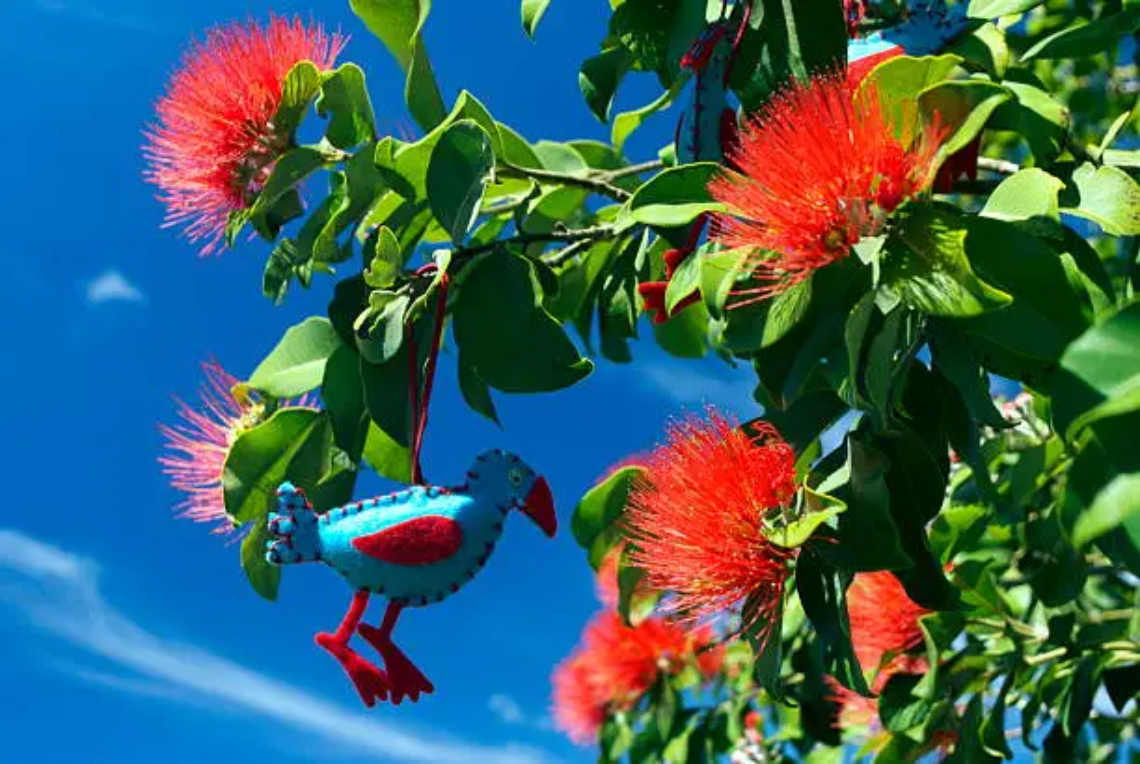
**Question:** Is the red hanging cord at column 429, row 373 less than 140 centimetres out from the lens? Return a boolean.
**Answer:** true

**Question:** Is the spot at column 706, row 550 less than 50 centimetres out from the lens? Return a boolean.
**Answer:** false

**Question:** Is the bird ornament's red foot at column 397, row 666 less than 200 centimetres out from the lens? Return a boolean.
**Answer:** true

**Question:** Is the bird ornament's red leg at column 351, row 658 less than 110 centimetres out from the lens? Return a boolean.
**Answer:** true

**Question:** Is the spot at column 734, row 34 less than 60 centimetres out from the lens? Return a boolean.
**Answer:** false

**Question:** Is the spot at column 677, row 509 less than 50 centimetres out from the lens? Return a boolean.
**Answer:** false

